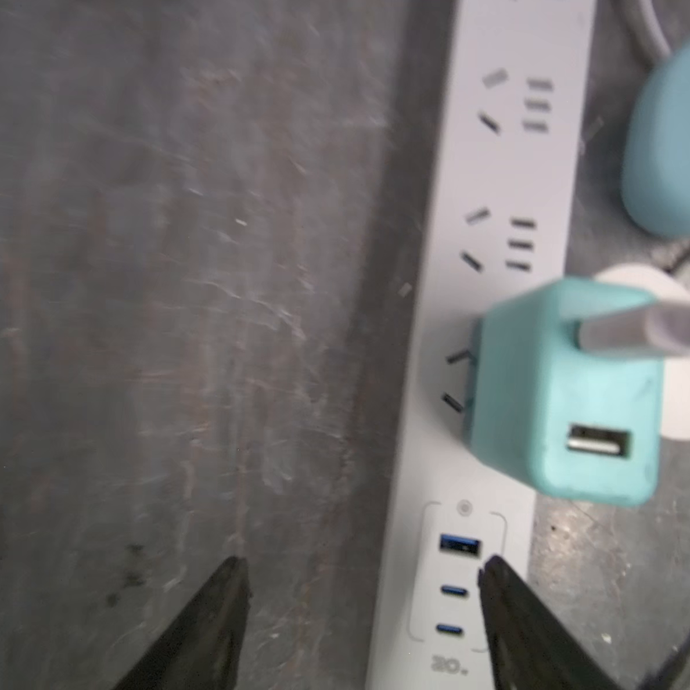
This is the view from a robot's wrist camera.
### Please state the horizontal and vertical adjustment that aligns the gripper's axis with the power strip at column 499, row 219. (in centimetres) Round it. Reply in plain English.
The sideways and vertical offset from the gripper's axis to the power strip at column 499, row 219 is 4 cm right and 7 cm up.

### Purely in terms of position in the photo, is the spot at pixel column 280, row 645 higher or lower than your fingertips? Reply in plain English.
The spot at pixel column 280, row 645 is lower in the photo.

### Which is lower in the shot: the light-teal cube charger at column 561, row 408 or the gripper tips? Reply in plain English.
In the shot, the gripper tips appear lower than the light-teal cube charger at column 561, row 408.

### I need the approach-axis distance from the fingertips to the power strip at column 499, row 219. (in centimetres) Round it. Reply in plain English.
Along the gripper's pointing direction, the power strip at column 499, row 219 lies ahead of the fingertips by 6 cm.

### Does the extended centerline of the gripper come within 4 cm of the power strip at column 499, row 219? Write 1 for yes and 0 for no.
0

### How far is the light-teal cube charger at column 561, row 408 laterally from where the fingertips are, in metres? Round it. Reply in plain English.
The sideways correction needed to align the end effector with the light-teal cube charger at column 561, row 408 is 0.04 m right.

